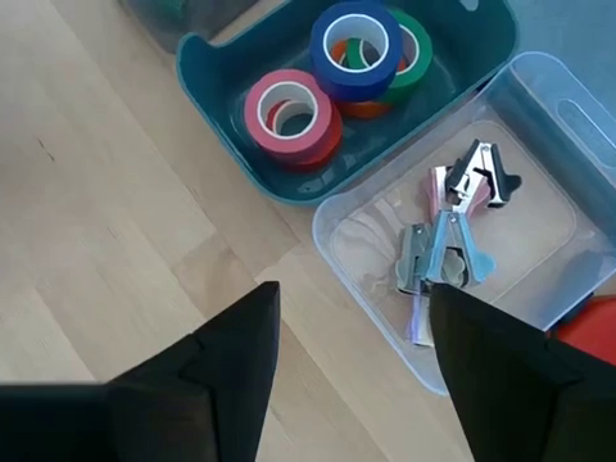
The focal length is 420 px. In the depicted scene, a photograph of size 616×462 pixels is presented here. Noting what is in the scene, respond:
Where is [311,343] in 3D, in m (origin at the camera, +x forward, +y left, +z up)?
(0.316, -0.003, -0.085)

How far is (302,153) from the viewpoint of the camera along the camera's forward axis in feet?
0.96

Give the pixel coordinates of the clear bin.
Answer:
(606, 225)

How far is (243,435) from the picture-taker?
74 mm

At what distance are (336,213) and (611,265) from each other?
0.592ft

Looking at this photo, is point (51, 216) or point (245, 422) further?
point (51, 216)

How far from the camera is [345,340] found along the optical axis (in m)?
0.32

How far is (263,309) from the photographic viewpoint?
0.09 metres

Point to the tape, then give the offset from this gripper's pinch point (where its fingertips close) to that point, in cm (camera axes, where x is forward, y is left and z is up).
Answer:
(294, 118), offset (22.5, 2.4, 10.8)

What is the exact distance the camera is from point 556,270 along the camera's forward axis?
31.3cm

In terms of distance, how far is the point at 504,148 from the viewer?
329mm

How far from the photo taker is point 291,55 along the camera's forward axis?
0.35m

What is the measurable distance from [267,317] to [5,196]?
13.80 inches

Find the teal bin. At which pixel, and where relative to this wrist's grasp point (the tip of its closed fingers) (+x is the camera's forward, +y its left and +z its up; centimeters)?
[200,71], offset (18.5, 8.9, 13.0)

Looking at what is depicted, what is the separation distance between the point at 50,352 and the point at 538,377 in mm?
355

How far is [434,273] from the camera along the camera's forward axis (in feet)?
0.94

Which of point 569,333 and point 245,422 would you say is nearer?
point 245,422

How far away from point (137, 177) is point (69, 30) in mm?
148

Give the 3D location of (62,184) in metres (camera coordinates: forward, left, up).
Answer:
(0.341, 0.199, 0.038)
